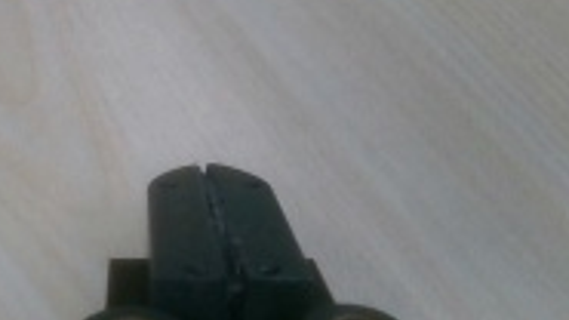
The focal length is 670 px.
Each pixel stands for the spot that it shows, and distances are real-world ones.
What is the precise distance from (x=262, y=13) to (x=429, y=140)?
0.044 metres

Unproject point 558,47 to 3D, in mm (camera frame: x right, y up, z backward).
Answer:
(56, 24, -157)

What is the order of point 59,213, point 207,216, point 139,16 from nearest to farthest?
point 207,216 → point 59,213 → point 139,16

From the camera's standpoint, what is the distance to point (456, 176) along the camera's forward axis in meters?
0.141

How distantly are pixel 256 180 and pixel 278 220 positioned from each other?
0.046 ft

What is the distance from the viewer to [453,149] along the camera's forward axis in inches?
5.65

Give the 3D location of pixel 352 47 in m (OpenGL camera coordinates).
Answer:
(0.014, 0.024, -0.150)

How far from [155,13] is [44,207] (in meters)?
0.051

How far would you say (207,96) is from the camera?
14.1cm

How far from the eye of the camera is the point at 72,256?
123mm

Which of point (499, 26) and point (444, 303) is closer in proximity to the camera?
point (444, 303)

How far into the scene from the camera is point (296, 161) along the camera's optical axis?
138 millimetres

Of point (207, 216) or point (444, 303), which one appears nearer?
point (207, 216)

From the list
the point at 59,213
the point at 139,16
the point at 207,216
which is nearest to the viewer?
the point at 207,216

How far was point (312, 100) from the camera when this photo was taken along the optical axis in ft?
0.472

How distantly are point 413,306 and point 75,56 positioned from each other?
3.33 inches

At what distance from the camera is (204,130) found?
0.138 metres

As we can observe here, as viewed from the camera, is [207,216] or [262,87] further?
[262,87]

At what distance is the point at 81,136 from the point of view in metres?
0.133

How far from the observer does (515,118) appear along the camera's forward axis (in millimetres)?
148

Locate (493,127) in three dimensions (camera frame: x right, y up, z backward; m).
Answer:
(0.041, 0.006, -0.147)

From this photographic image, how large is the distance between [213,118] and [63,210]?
0.119 ft
